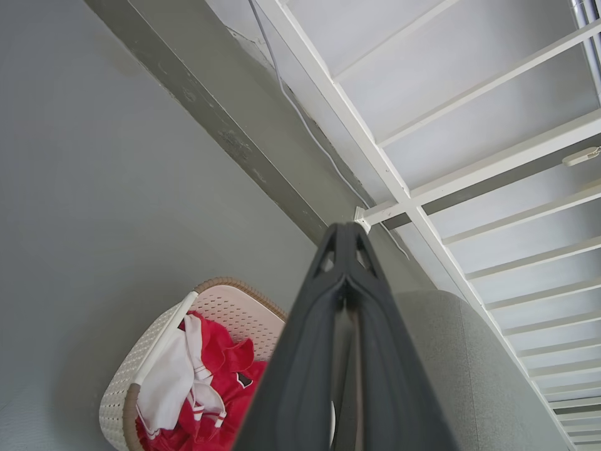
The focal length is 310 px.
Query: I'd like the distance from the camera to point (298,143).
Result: The depth is 83.2 centimetres.
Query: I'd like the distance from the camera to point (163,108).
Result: The depth is 62.7 centimetres.
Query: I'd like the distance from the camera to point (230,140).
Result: The depth is 69.3 centimetres.
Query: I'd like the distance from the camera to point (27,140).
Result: The depth is 43.7 centimetres.
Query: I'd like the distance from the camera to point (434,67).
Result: The depth is 81.8 centimetres.
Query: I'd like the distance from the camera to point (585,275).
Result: The depth is 99.4 centimetres.
